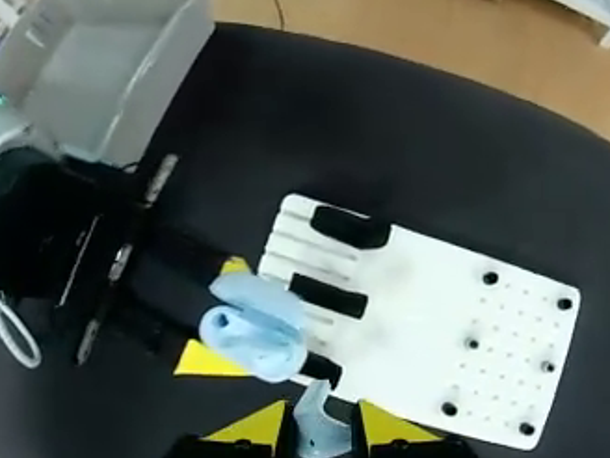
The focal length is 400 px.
Estimate depth: the spot at pixel (186, 153). Answer in m.
0.401 m
depth of the small pale earbud located at (318, 425)
Answer in m.
0.098 m
The spot at pixel (514, 436) — depth? Answer in m.
0.278 m
Does the spot at pixel (530, 269) lie farther from the camera than the spot at pixel (320, 131)? (Y/N)
N
If I'm looking through this camera, how far away is the spot at pixel (378, 291)? Answer in m.
0.331 m
